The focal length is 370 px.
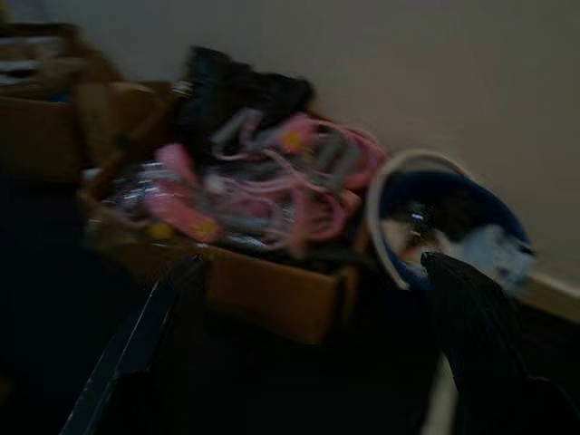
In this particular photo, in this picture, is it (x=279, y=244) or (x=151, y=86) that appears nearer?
(x=279, y=244)

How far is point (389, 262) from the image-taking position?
2.061 ft

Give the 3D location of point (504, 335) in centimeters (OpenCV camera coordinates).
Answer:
(4.4, 2.5, 7.5)

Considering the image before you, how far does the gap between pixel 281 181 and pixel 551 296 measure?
0.71m

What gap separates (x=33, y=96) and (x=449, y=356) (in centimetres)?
112.1

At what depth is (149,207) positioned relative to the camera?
0.59 metres

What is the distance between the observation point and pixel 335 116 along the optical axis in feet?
2.73

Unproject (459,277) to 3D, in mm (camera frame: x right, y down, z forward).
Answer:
(45, 16, 96)

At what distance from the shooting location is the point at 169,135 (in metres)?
0.83

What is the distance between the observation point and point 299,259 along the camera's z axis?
1.994 feet

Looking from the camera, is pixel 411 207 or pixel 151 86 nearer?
pixel 411 207

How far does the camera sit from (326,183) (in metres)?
0.65

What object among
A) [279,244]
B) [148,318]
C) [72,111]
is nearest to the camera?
[148,318]

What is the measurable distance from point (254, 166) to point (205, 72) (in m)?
0.25

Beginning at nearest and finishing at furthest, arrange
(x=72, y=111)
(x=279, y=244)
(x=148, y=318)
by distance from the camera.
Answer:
(x=148, y=318) → (x=279, y=244) → (x=72, y=111)

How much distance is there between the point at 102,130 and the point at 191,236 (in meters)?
0.50

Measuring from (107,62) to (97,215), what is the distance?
24.22 inches

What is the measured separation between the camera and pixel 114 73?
1051 millimetres

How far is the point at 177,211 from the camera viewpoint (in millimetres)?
596

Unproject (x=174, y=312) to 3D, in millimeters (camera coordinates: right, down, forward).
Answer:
(-25, 21, 79)

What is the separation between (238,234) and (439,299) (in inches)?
21.54

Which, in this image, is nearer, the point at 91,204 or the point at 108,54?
the point at 91,204

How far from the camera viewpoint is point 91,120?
917 millimetres
